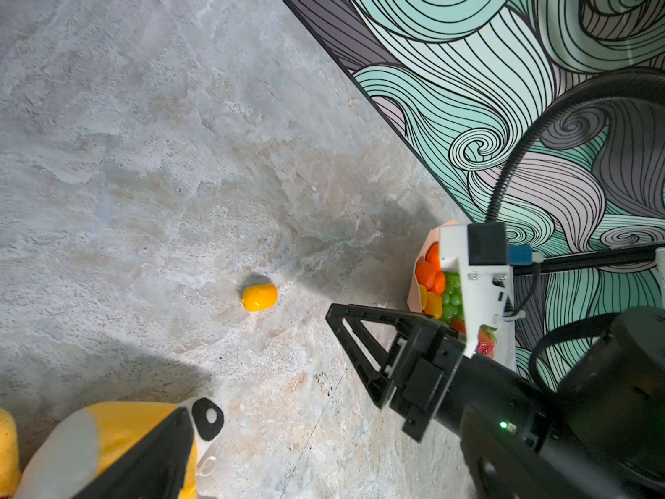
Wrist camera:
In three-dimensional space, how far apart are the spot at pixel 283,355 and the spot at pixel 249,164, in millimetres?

199 mm

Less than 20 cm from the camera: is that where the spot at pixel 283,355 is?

no

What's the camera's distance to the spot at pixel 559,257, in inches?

32.4 in

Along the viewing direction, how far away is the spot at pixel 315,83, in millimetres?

409 mm

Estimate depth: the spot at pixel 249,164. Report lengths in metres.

0.315 m

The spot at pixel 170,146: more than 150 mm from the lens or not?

yes

